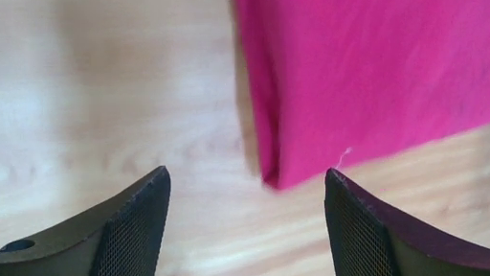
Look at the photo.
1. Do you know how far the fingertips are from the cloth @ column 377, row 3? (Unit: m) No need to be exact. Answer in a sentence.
The separation between the fingertips and the cloth measures 0.16 m.
